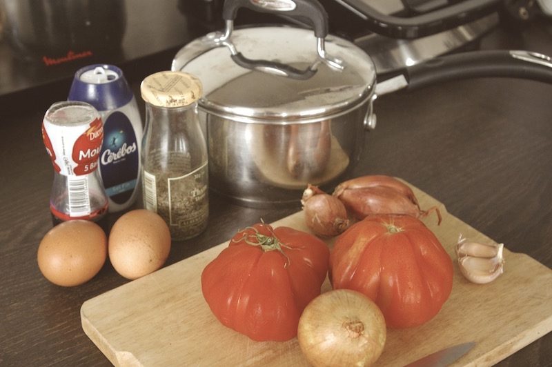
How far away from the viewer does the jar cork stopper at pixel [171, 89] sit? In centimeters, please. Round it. 81 cm.
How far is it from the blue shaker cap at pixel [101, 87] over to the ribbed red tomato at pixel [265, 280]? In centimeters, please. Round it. 19 cm.
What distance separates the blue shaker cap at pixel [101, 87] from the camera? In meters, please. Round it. 0.83 m.
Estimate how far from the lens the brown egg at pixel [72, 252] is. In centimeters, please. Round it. 80 cm.
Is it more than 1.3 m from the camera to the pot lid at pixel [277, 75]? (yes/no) No.
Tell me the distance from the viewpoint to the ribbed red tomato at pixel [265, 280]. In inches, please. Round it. 30 in.
